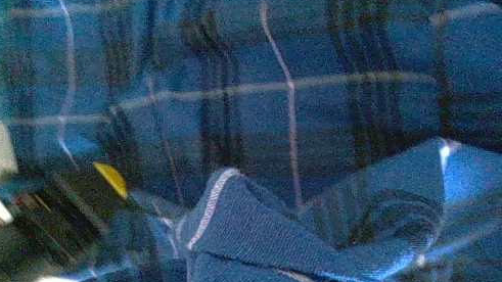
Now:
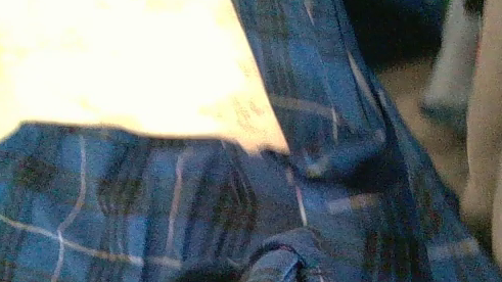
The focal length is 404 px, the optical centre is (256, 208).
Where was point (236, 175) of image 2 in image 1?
out of view
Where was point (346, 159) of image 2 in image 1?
out of view
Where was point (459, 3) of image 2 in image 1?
out of view
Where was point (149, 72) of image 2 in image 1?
out of view
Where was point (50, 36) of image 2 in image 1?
out of view
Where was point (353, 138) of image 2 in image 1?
out of view
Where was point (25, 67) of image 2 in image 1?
out of view
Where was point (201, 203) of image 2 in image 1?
out of view
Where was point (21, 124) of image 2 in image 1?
out of view
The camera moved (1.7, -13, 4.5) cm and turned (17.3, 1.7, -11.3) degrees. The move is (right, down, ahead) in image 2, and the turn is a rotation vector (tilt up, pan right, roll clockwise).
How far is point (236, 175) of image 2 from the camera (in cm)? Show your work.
In image 1: out of view, so can't triangulate
Depth by eye ≈ 30.3 cm
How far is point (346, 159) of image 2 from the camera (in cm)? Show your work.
In image 1: out of view, so can't triangulate
Depth by eye ≈ 25.2 cm
